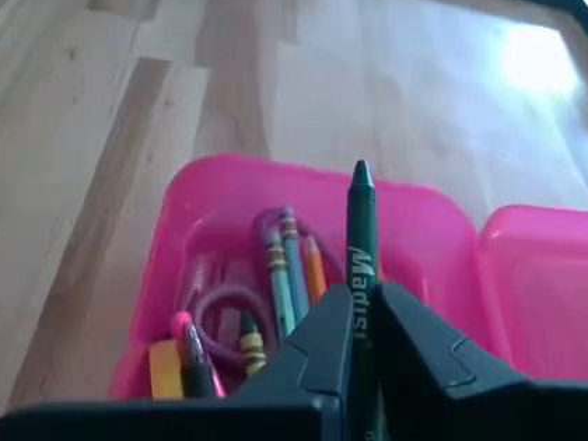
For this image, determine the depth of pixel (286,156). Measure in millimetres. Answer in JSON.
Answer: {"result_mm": 265}
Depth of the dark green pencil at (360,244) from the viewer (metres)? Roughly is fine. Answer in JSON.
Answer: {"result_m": 0.10}
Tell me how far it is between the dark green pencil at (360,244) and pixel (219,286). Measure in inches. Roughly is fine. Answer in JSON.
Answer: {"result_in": 4}
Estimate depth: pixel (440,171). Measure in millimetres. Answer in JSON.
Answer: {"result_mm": 284}
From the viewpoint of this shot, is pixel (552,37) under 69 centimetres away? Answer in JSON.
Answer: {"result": true}
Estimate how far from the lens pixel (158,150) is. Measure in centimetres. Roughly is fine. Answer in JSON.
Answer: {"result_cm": 25}
